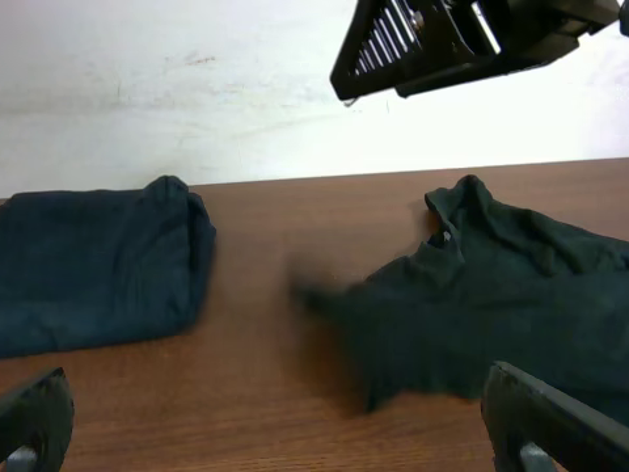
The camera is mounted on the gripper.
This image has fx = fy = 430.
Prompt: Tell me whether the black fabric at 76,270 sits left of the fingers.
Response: Yes

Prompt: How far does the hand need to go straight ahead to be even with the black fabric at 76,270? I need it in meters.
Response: 0.251

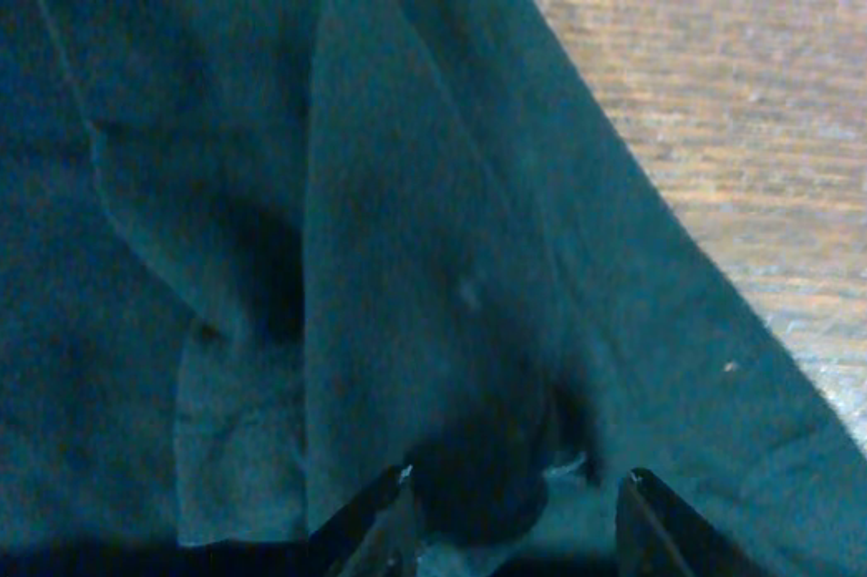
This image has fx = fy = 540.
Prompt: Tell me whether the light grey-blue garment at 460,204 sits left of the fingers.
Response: Yes

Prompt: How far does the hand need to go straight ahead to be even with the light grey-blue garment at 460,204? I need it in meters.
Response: 0.032

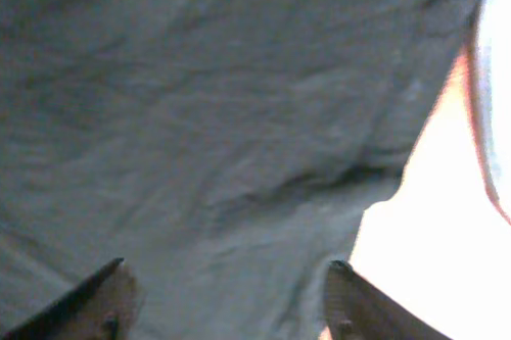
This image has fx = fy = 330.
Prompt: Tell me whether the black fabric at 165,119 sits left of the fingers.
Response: Yes

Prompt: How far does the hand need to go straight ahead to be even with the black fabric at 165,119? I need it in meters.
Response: 0.151

